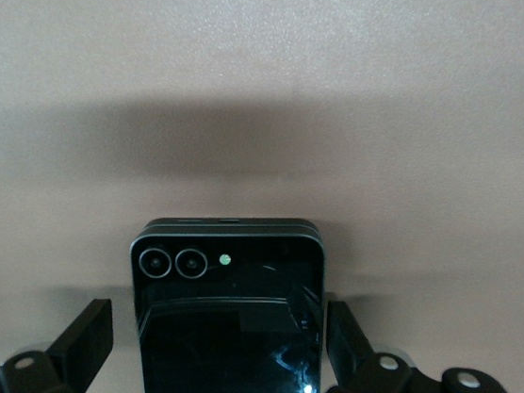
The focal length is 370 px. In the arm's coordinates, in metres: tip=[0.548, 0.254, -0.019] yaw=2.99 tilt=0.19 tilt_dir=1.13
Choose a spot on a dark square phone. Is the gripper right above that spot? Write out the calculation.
Dark square phone: at (228, 293)
Where the gripper would land: (220, 309)
Error right in the picture: about 0.006 m
Error up in the picture: about 0.025 m
Picture right, in the arm's axes = (cos(yaw), sin(yaw)) = (cos(2.99), sin(2.99)) = (-0.989, 0.151)
Picture up, in the arm's axes = (-sin(yaw), cos(yaw)) = (-0.151, -0.989)
Move = error right * picture right + error up * picture up = 0.006 * (-0.989, 0.151) + 0.025 * (-0.151, -0.989) = (-0.010, -0.024) m
Goal = tip + move = (0.548, 0.254) + (-0.010, -0.024) = (0.538, 0.230) m
Distance to move = sqrt((-0.010)^2 + (-0.024)^2) = 0.026 m
Lined up (within 0.02 m)? 0.026 >= 0.02, so no
